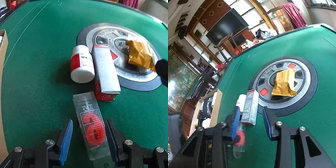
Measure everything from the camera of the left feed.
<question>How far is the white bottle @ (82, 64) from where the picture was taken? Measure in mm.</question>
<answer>140 mm.</answer>
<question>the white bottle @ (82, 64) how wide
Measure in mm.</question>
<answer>33 mm.</answer>
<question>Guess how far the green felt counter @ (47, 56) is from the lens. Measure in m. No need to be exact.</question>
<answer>0.18 m.</answer>
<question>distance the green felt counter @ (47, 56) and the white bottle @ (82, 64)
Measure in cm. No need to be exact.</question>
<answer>8 cm.</answer>
